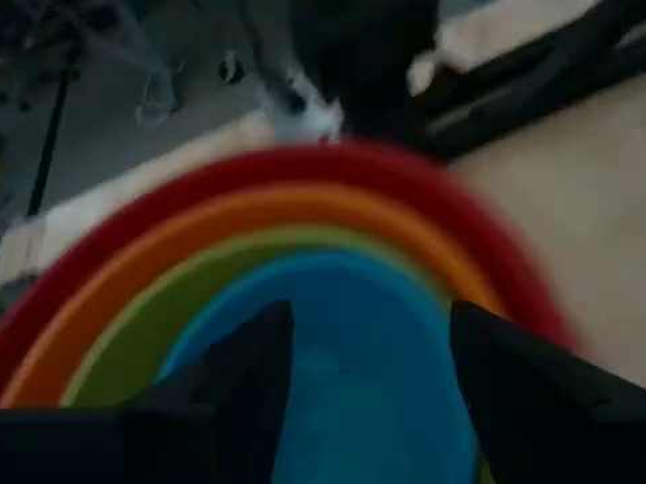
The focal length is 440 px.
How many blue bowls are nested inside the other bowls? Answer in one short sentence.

There is one blue bowl.

what depth is the spot at pixel (x=43, y=343) at
(Unit: cm) Return JSON.

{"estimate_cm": 20.2}

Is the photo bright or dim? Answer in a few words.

It is quite dim.

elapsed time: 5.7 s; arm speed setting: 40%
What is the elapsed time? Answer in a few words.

5.7 s

What's the depth of the lime green bowl at (x=146, y=342) in this frame, in cm? Return JSON.

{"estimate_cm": 21.7}

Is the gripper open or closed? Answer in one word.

Open

